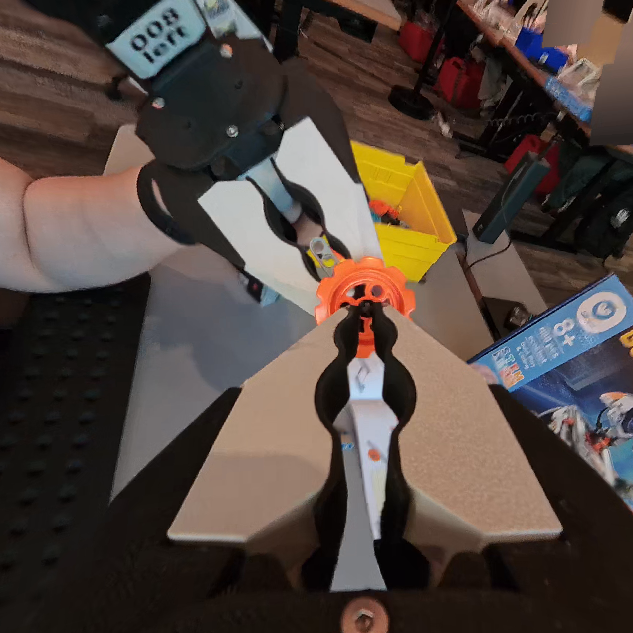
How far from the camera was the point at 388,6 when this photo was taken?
1.58 m

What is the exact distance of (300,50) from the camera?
10.760 ft

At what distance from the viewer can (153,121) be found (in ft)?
0.69

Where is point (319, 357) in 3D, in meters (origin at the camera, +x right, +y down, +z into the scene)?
(0.002, 0.011, 0.106)

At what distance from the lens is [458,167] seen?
111.90 inches

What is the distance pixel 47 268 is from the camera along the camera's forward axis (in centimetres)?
40.2

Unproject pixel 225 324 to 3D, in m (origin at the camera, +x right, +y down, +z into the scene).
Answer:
(-0.102, 0.012, 0.498)

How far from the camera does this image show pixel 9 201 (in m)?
0.38

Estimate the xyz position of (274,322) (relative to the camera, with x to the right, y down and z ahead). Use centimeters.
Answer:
(-4.6, 1.1, 52.1)

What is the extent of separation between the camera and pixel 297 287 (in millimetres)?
175

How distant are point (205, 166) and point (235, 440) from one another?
0.15 metres

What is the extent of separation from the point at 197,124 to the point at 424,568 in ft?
1.29

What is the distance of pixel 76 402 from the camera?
0.38 m

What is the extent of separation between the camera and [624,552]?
0.173 ft
